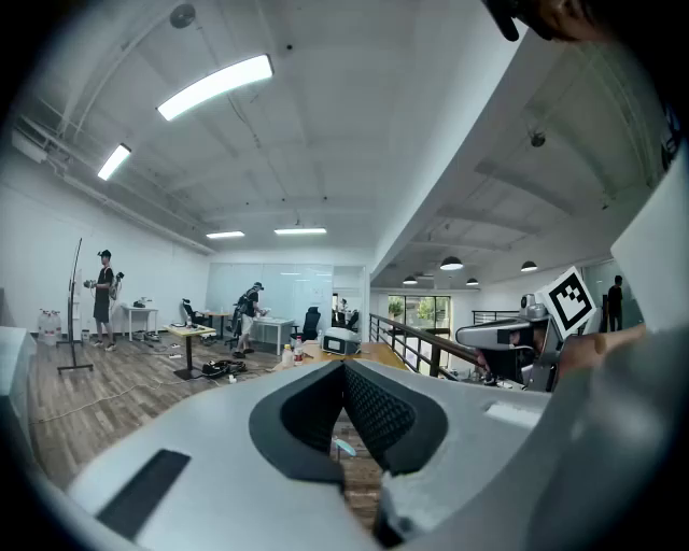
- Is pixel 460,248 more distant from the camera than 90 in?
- Yes
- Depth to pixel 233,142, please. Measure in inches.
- About 81.3 in
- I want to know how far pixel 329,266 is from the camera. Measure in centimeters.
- About 488.0 cm
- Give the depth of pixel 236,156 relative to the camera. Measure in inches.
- About 94.0 in
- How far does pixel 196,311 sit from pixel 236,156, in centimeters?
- About 481.2 cm
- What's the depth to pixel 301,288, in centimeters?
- About 473.6 cm
